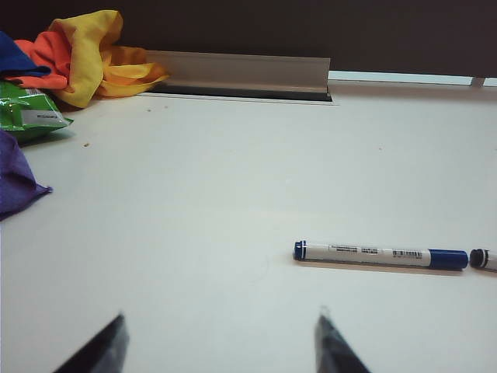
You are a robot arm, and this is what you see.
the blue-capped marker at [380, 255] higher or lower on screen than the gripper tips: higher
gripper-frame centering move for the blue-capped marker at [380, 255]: 11.4 cm right and 11.5 cm down
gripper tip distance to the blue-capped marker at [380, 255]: 23.4 cm
